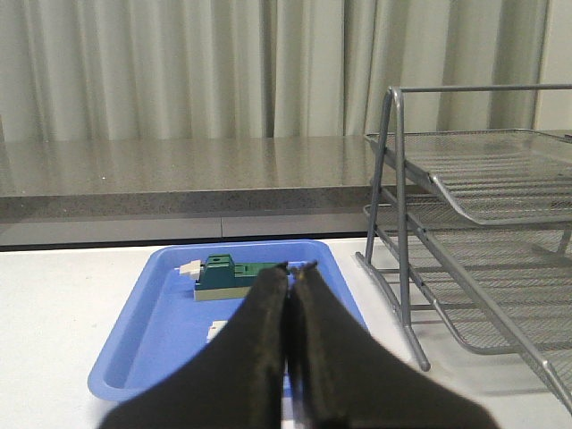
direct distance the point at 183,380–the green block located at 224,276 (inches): 20
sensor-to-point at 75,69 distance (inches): 48
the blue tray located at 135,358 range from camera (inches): 18
